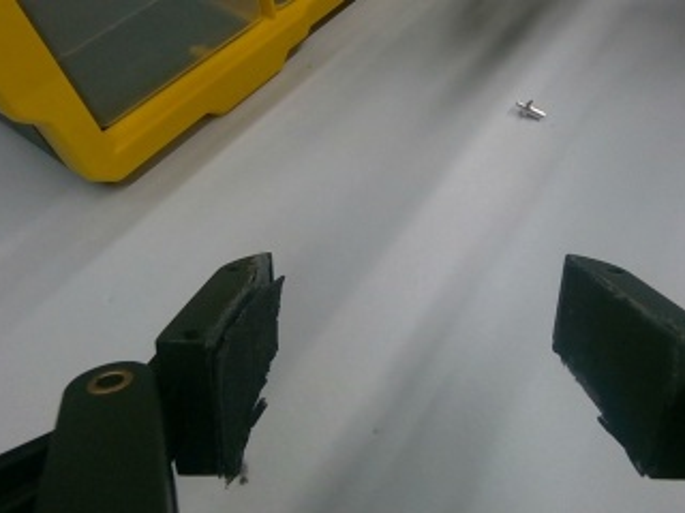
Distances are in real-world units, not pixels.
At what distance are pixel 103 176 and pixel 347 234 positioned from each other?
119 mm

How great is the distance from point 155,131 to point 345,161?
0.096 meters

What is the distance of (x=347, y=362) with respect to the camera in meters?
0.191

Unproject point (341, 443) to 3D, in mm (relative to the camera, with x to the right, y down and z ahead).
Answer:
(0, 70, 174)

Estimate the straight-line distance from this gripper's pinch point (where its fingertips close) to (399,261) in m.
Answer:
0.102

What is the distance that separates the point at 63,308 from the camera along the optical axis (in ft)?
0.697

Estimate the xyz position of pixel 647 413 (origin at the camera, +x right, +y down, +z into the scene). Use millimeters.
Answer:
(49, 25, 70)

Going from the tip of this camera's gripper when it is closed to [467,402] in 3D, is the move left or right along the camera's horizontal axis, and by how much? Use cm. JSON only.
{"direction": "right", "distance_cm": 3.1}

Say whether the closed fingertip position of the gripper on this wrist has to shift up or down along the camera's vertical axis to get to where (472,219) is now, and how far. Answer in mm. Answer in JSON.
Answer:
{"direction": "up", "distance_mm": 26}

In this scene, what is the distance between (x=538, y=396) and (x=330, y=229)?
11.7 centimetres

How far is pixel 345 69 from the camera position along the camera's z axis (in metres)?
0.287

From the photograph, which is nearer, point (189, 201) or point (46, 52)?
point (46, 52)

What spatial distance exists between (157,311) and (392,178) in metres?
0.128

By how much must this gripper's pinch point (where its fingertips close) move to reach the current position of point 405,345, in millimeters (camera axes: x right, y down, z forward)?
(8, 29, 80)

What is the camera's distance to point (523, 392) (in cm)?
17.8

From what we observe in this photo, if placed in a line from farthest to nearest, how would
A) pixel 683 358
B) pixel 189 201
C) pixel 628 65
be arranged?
pixel 628 65 > pixel 189 201 > pixel 683 358

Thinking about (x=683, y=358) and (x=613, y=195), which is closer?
(x=683, y=358)

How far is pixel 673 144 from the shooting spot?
9.48 inches

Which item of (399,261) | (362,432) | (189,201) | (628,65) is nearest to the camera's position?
(362,432)

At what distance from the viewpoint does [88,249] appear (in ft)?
0.750

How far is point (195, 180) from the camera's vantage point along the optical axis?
0.247m

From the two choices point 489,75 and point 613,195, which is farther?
point 489,75

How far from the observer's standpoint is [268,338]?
93 mm

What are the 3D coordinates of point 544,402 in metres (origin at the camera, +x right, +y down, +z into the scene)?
(0.079, 0.057, 0.175)

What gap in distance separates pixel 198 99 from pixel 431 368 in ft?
0.591

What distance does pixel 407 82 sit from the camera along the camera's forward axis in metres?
0.278

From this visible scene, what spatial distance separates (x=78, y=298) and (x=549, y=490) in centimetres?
20.9
